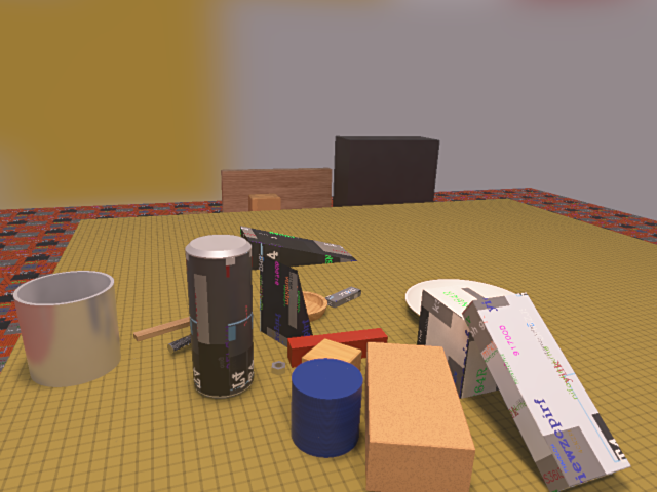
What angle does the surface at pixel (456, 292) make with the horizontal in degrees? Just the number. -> 0
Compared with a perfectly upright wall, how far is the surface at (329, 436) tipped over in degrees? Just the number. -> 0
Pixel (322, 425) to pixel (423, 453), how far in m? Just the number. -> 0.07
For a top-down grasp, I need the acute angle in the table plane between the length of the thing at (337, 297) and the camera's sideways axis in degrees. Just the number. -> 48
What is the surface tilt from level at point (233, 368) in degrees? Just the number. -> 90
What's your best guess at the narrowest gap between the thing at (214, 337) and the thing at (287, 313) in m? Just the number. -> 0.06
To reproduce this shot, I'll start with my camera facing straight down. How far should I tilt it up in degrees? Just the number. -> 72
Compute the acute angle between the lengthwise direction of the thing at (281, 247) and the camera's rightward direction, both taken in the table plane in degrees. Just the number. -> 19
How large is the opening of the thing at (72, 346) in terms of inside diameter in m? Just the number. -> 0.07
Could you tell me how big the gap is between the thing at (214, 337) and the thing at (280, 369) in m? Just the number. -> 0.02
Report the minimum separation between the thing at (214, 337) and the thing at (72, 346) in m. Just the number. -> 0.08
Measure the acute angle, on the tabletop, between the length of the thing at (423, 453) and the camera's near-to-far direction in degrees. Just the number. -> 3
